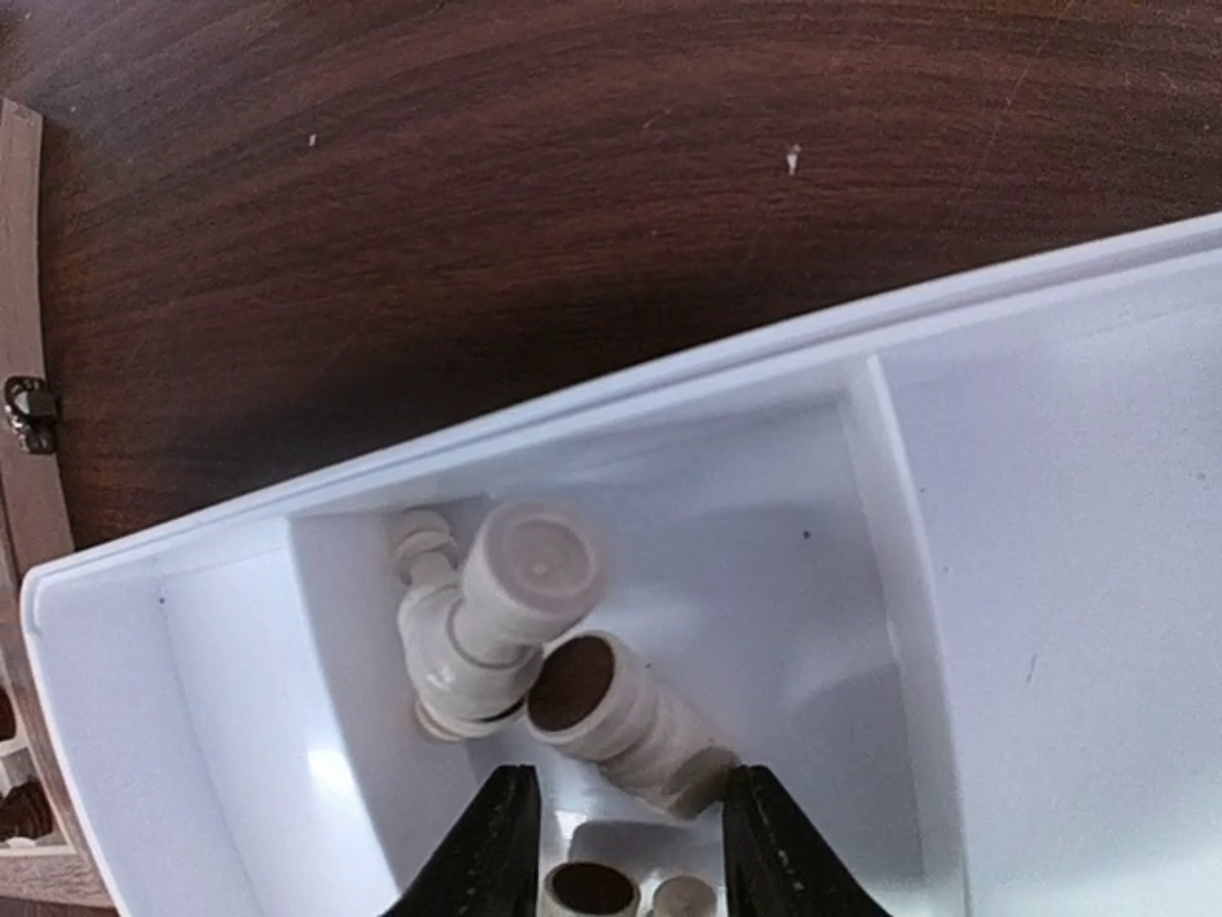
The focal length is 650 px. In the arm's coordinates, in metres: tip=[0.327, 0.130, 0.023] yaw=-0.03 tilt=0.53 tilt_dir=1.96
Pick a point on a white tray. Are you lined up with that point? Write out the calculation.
White tray: at (909, 524)
Spot straight below the gripper: (630, 800)
Offset right in the image ≈ 0.037 m
Offset up in the image ≈ 0.044 m
Image right, in the arm's axes = (cos(yaw), sin(yaw)) = (cos(-0.03), sin(-0.03)) = (1.000, -0.030)
Image up, in the arm's axes = (-sin(yaw), cos(yaw)) = (0.030, 1.000)
Move = offset right × image right + offset up × image up = 0.037 × (1.000, -0.030) + 0.044 × (0.030, 1.000) = (0.038, 0.043) m
Target = tip + move = (0.327, 0.130) + (0.038, 0.043) = (0.365, 0.173) m
Distance to move = √(0.038² + 0.043²) = 0.057 m
Lined up (within 0.02 m)? 0.057 ≥ 0.02, so no
